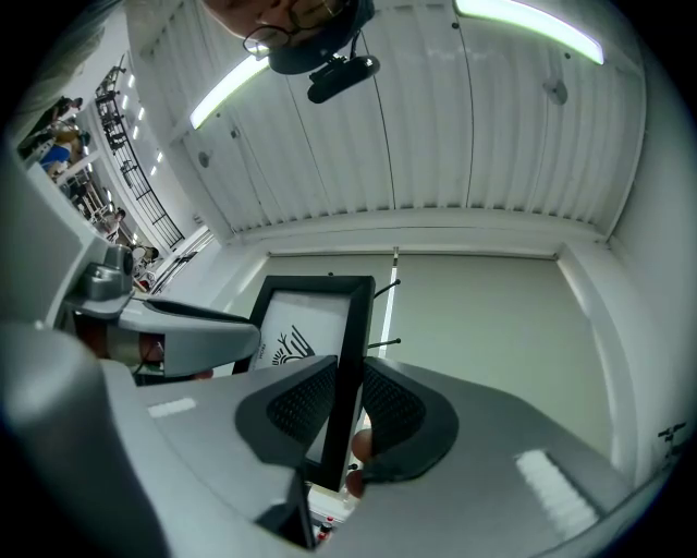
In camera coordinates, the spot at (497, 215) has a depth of 1.13 m.
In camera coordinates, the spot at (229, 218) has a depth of 2.25 m.
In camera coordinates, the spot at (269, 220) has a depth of 2.08 m.
